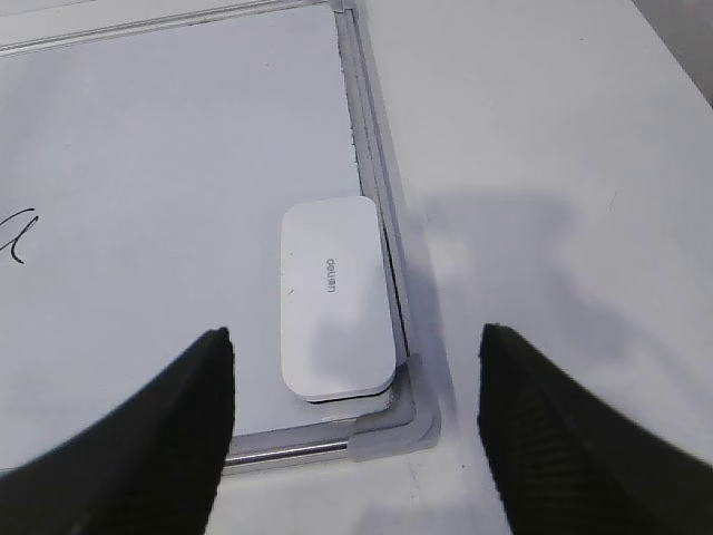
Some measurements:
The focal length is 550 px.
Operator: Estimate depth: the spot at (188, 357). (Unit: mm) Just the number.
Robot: 101
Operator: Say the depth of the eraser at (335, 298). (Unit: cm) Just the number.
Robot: 29.2
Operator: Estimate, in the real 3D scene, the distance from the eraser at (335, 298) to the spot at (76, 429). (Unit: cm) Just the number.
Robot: 15.8
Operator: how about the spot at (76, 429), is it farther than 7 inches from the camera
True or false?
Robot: True.
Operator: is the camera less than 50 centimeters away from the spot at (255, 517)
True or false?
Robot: True.
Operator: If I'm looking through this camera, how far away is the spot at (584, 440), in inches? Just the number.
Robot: 3.0
